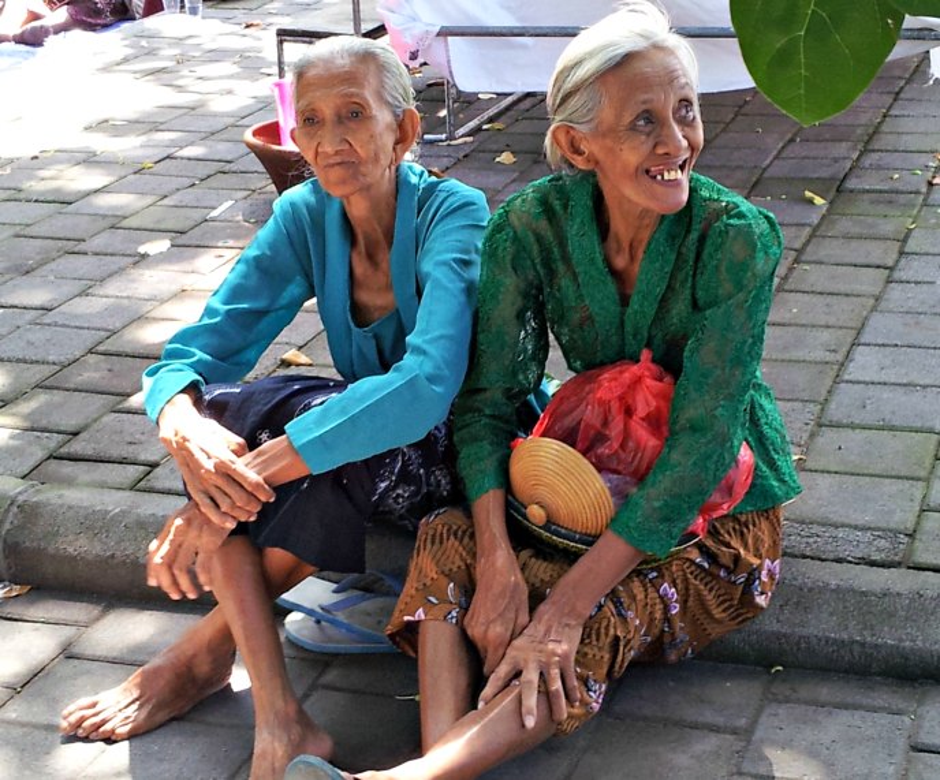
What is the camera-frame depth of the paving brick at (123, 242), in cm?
528.5
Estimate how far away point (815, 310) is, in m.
4.246
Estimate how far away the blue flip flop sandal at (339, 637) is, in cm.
305.3
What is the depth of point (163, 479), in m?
3.533
